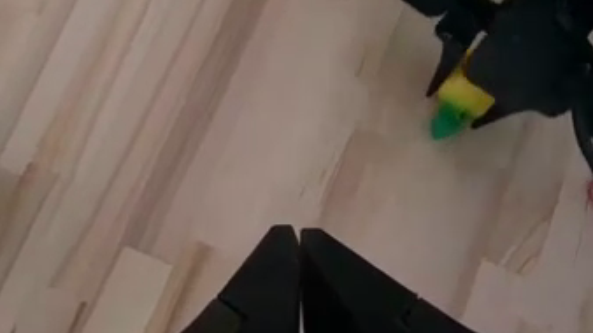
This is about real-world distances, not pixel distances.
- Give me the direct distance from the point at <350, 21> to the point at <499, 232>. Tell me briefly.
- About 21.9 centimeters, straight-line.
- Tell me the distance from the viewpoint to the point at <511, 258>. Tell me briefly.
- I'd say 49.2 centimeters.
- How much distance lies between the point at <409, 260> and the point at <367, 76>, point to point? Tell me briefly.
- ~15.9 centimeters
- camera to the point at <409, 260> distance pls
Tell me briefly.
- The depth is 47.6 centimeters.
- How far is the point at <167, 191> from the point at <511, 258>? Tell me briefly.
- 29.1 centimeters
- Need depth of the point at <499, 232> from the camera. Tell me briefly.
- The point at <499, 232> sits about 49.3 centimeters away.
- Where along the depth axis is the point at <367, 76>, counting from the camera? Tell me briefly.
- 49.4 centimeters.
